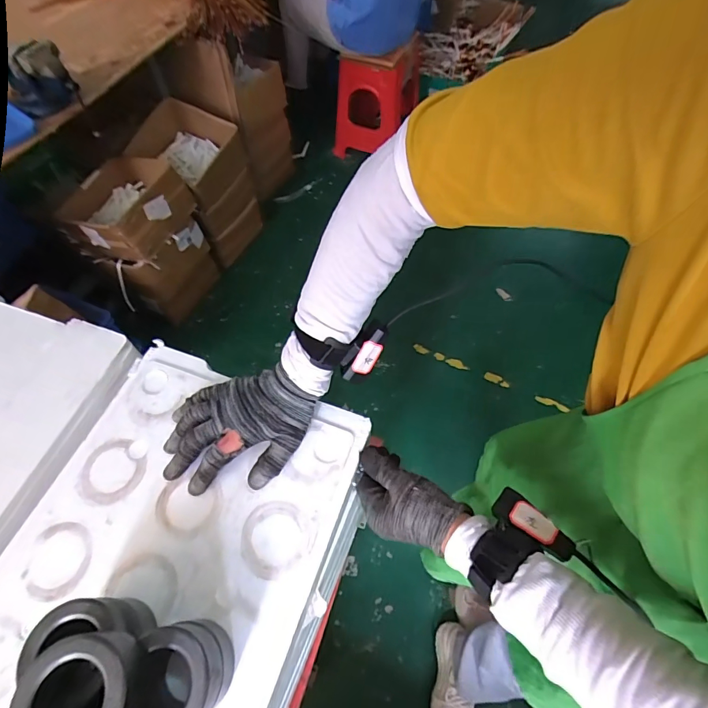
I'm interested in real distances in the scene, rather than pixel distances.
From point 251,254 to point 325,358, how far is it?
61.81 inches

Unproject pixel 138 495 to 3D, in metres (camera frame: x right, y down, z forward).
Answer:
(-0.215, 0.142, 0.406)

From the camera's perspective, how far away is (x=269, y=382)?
42.4 centimetres

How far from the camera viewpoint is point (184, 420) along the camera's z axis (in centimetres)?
40.8

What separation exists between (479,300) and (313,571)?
1516 millimetres

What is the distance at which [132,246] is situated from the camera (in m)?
1.285

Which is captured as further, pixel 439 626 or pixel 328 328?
pixel 439 626

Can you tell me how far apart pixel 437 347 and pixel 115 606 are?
1.393m

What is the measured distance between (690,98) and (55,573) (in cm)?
55.5

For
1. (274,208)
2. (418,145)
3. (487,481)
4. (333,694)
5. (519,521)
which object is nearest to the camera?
(418,145)

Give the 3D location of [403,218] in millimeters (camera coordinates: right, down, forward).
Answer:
(38, -104, 311)

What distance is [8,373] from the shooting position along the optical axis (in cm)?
46.4

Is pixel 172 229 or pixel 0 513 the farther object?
pixel 172 229

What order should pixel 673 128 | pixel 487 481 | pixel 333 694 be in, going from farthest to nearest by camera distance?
pixel 333 694 → pixel 487 481 → pixel 673 128

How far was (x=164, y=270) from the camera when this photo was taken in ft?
4.601

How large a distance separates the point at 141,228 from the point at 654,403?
1402 millimetres

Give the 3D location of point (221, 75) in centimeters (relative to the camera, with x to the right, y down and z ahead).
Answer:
(-46.2, -97.0, 141.2)

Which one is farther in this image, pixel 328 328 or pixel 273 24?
pixel 273 24

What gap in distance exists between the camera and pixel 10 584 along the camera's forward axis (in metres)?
0.370

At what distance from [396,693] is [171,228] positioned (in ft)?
5.031

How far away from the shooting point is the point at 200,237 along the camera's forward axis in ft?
5.032

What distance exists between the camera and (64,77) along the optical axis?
102.5 centimetres

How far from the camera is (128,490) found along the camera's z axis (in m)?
0.408
